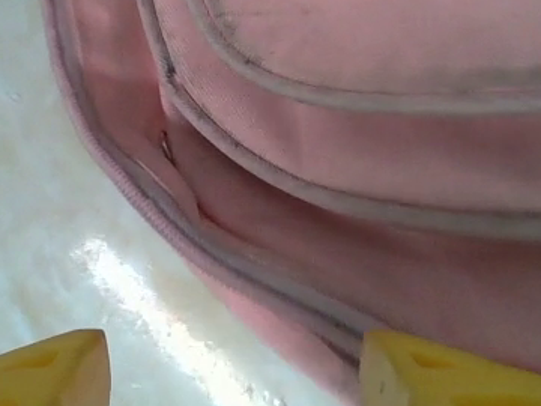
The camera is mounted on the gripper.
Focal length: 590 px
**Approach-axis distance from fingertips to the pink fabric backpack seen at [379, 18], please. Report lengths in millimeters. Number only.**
55

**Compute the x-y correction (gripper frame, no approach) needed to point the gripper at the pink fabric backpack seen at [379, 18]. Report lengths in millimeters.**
right: 31, up: 40

